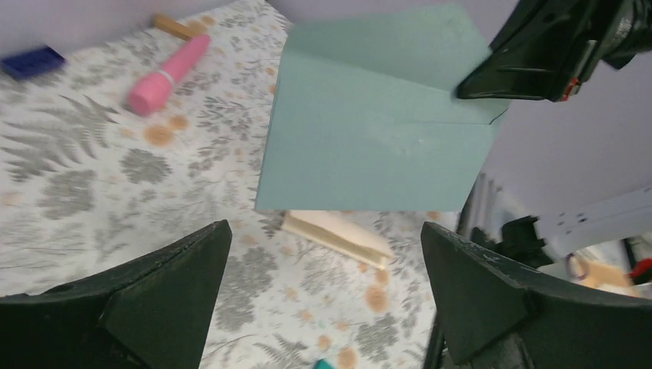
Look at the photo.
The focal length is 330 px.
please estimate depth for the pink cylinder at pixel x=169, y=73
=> around 20.0 inches
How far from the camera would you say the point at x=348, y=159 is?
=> around 10.1 inches
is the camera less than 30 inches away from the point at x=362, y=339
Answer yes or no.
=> yes
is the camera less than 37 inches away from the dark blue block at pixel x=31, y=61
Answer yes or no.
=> yes
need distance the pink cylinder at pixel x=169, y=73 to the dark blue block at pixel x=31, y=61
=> around 6.6 inches
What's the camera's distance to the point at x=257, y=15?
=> around 30.4 inches
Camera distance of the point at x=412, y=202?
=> around 12.0 inches
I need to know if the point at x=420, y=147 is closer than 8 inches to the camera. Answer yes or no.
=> no
